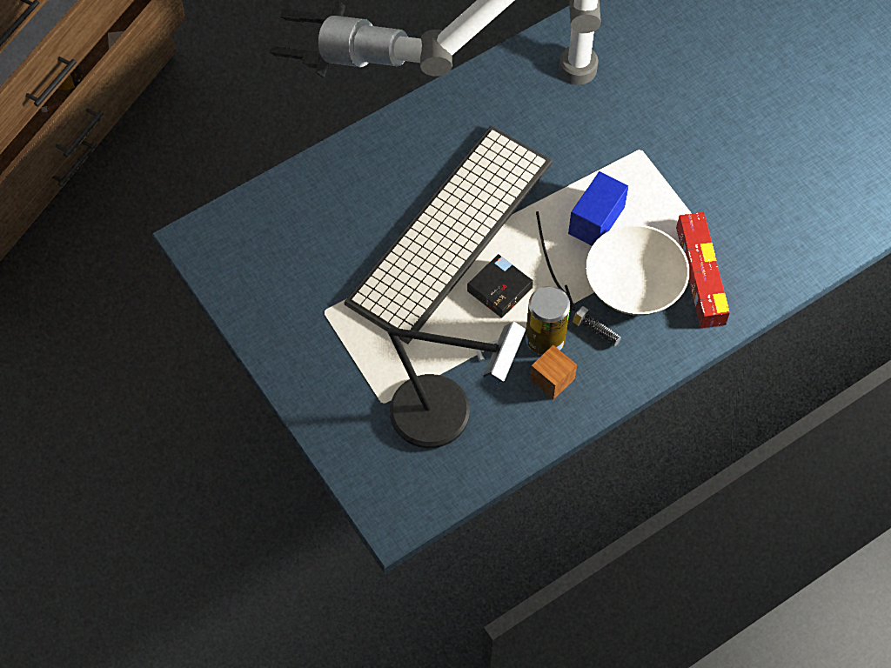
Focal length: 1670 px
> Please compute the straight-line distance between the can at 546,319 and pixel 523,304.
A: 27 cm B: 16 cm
B
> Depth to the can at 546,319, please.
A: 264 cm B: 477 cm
A
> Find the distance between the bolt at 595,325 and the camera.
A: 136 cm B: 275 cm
B
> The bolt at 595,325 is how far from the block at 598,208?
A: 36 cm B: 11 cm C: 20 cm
C
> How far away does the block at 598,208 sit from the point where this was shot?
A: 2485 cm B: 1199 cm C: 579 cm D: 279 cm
D
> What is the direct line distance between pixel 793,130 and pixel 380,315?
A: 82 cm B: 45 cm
A
